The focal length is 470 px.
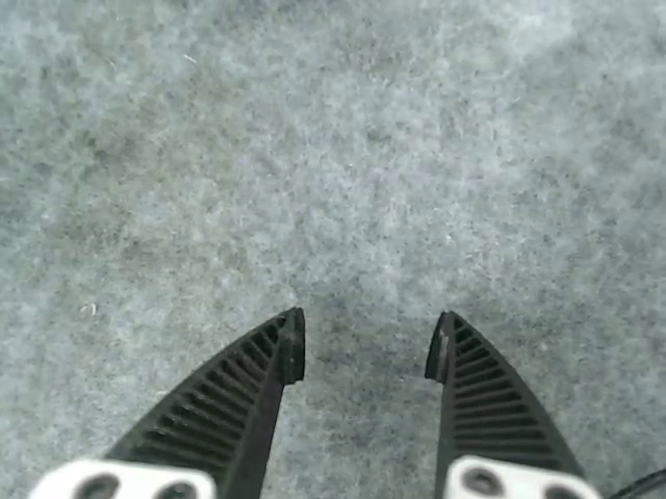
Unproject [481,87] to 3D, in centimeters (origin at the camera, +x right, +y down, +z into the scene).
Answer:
(4.2, -4.9, 14.3)

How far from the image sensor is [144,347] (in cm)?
13.6

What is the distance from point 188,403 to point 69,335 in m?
0.067

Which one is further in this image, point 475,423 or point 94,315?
point 94,315

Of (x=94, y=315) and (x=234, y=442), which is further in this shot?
(x=94, y=315)

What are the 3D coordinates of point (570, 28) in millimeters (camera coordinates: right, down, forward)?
(70, -68, 145)

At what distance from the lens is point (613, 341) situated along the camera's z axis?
0.136m

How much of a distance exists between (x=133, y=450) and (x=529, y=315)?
0.107 meters

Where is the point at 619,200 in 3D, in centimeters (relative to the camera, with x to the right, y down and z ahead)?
(8.2, -1.5, 14.0)

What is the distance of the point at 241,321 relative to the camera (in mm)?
136

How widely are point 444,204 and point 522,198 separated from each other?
2.3 cm

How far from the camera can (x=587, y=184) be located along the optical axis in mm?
141

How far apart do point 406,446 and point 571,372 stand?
0.052 meters

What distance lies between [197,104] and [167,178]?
0.080ft

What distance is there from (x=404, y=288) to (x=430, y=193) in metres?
0.029

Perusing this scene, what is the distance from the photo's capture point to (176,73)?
14.3cm

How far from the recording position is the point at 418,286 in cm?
13.7

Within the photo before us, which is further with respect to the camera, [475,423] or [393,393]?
[393,393]

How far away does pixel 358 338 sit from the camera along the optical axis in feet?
0.446

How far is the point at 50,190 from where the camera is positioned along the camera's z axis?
14.0 centimetres

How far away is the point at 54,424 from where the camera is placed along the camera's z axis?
134 millimetres
